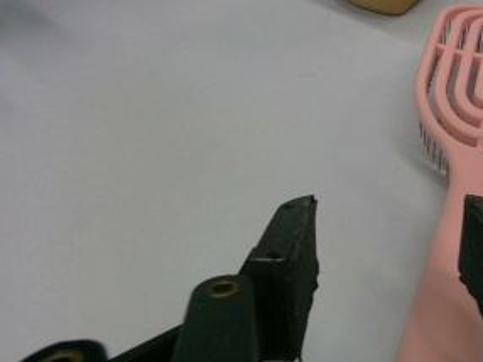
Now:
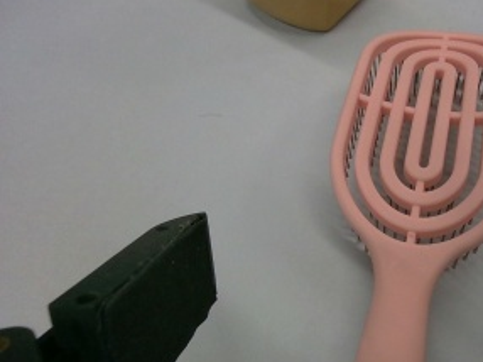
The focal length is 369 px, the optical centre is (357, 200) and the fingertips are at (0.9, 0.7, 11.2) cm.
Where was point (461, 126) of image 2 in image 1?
out of view
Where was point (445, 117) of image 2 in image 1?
out of view
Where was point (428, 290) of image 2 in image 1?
out of view
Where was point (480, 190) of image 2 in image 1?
out of view
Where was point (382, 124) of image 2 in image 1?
[455, 66]
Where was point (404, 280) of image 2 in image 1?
[475, 172]
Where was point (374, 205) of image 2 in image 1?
[450, 120]
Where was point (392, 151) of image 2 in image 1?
[464, 83]
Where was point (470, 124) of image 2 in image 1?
out of view
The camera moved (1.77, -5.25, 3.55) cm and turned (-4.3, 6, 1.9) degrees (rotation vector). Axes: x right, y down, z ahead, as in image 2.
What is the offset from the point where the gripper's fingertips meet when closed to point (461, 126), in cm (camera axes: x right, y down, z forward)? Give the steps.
In image 1: out of view, so can't triangulate
Depth by eye: about 14.4 cm
Right of the camera = (x - centre x) * depth / focal length = (461 - 357) * 14.4 / 369 = 4.1 cm
Down from the camera = (y - centre y) * depth / focal length = (126 - 200) * 14.4 / 369 = -2.9 cm
Offset = (right, down, depth) - fingertips = (4.1, -2.9, 14.4) - (0.9, 0.7, 11.2) = (3.2, -3.6, 3.2) cm
Between the fingers? no
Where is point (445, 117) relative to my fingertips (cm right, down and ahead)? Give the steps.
In image 1: out of view, so can't triangulate
Depth by eye: about 14.5 cm
Right of the camera = (x - centre x) * depth / focal length = (445 - 357) * 14.5 / 369 = 3.5 cm
Down from the camera = (y - centre y) * depth / focal length = (117 - 200) * 14.5 / 369 = -3.3 cm
Offset = (right, down, depth) - fingertips = (3.5, -3.3, 14.5) - (0.9, 0.7, 11.2) = (2.6, -4.0, 3.3) cm
Between the fingers? no
